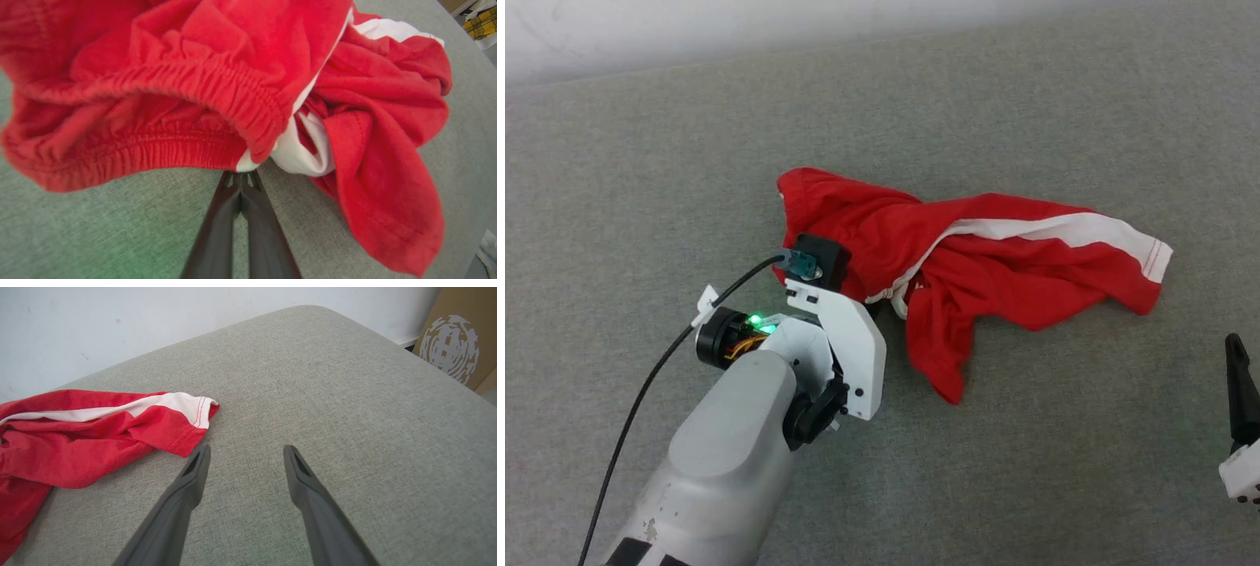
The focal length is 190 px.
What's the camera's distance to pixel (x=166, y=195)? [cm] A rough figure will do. 9
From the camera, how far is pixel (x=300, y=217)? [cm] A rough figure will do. 10
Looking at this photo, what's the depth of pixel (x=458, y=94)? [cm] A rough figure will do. 19
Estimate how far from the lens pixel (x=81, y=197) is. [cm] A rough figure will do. 8
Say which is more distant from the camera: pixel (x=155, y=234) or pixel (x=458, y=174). pixel (x=458, y=174)
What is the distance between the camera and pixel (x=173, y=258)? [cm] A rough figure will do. 8
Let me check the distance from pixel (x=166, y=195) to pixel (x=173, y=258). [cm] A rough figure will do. 3
